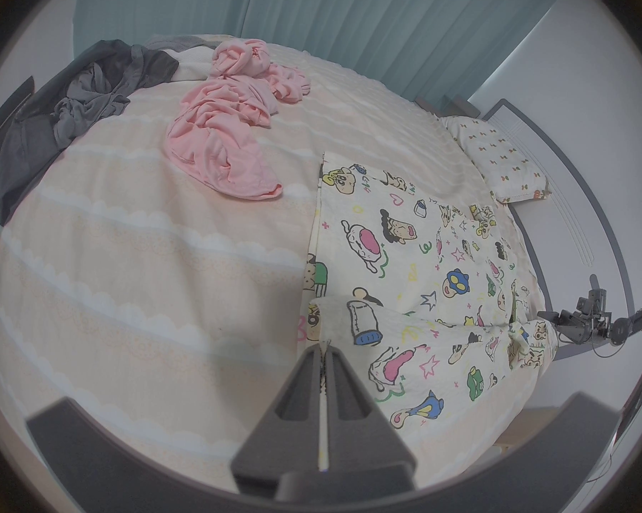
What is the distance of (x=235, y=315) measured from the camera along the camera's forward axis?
12.4cm

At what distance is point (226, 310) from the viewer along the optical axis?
0.403 ft

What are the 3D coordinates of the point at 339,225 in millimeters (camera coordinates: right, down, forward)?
(19, -32, 189)

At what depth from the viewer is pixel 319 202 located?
194 millimetres

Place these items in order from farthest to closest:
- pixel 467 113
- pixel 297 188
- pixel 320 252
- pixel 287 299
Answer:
pixel 467 113 → pixel 297 188 → pixel 320 252 → pixel 287 299

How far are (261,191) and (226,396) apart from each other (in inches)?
6.84

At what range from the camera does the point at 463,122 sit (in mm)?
738

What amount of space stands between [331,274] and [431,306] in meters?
0.125

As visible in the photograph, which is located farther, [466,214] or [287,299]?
[466,214]

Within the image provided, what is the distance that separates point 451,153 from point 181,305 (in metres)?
0.848

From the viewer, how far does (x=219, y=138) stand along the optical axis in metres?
0.148

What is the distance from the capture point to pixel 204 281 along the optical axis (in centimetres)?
12.5

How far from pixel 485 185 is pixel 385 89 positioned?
2.263 ft

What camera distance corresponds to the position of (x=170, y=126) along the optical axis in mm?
162

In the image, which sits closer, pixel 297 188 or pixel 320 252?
pixel 320 252

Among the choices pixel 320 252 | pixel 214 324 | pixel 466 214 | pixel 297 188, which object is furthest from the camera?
pixel 466 214

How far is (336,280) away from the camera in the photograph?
164mm

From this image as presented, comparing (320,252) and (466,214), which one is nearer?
(320,252)

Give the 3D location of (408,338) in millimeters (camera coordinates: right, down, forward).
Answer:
(66, 62, 125)

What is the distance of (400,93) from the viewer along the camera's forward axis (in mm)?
1029

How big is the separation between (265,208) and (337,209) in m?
0.076

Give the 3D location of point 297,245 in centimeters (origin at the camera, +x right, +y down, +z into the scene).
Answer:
(-2.1, -1.0, 16.5)

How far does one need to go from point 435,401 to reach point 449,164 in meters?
0.618
